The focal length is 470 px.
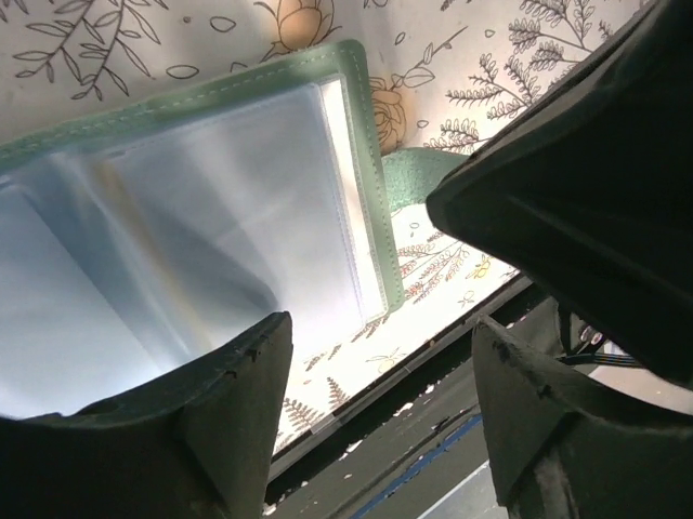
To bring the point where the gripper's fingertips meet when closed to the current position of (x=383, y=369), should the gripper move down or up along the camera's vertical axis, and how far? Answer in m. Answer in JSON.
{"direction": "down", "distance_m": 0.032}

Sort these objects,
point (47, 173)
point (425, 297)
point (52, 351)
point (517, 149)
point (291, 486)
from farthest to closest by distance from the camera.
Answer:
point (291, 486) > point (425, 297) > point (52, 351) > point (47, 173) > point (517, 149)

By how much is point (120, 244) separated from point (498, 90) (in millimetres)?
137

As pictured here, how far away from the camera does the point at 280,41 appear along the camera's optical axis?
0.128 metres

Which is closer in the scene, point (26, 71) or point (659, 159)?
point (659, 159)

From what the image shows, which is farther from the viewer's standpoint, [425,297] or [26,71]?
[425,297]

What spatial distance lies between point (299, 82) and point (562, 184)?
7.9 centimetres

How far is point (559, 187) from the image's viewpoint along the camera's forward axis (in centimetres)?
8.9

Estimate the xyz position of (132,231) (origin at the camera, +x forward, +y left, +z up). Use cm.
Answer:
(12.8, 5.6, 0.7)

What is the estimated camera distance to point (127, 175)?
12.2 cm

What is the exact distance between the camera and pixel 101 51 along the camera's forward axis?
11.2 cm

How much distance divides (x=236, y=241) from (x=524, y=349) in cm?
8.8

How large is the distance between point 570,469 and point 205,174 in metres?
0.111

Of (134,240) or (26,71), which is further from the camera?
(134,240)

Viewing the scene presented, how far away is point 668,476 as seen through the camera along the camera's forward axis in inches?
1.86

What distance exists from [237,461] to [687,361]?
92 millimetres

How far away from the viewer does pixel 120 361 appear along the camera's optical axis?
0.476 ft

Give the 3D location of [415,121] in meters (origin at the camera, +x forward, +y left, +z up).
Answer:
(0.159, -0.024, 0.047)

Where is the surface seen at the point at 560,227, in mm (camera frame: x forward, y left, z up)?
(95, -45, 7)

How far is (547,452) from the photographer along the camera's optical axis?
0.256ft

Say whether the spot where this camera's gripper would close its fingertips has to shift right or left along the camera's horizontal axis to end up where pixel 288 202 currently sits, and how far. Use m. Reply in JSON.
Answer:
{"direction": "left", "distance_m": 0.028}

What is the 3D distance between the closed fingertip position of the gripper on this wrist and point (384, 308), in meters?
0.050

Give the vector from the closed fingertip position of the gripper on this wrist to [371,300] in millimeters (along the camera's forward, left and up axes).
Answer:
(41, 0, 4)

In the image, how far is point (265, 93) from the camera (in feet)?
0.424

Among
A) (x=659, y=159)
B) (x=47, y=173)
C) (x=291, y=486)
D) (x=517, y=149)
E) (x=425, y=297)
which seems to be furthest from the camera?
(x=291, y=486)

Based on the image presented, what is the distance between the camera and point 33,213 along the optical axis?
117mm

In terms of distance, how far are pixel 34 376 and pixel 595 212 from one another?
0.149 meters
